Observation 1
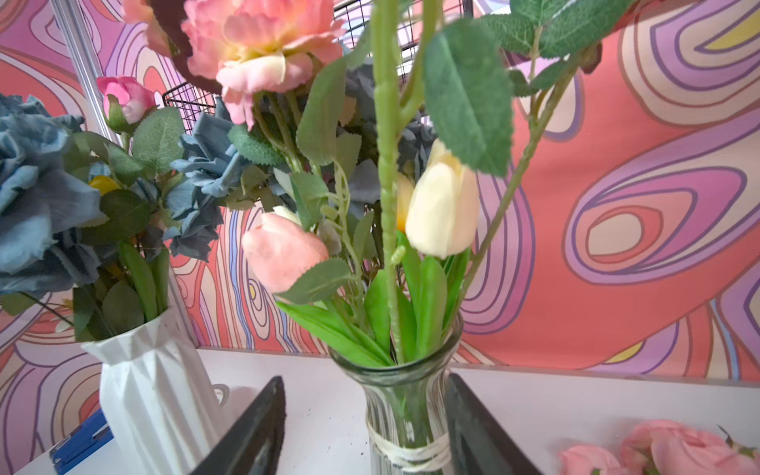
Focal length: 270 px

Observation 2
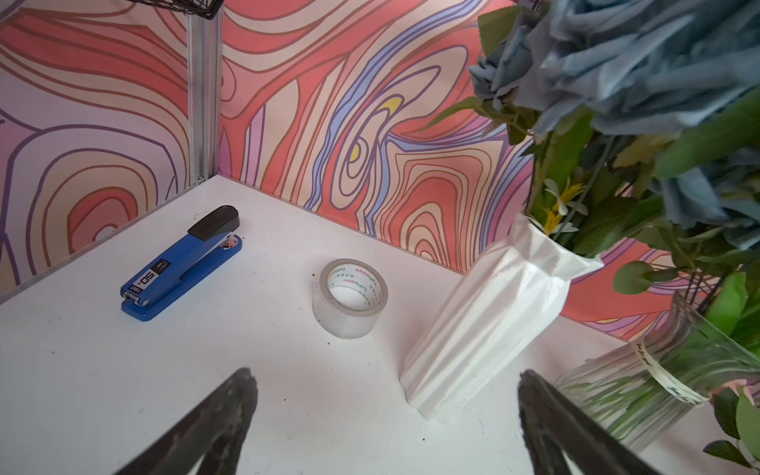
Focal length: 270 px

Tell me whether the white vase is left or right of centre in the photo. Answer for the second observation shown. Right.
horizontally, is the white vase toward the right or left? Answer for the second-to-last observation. Left.
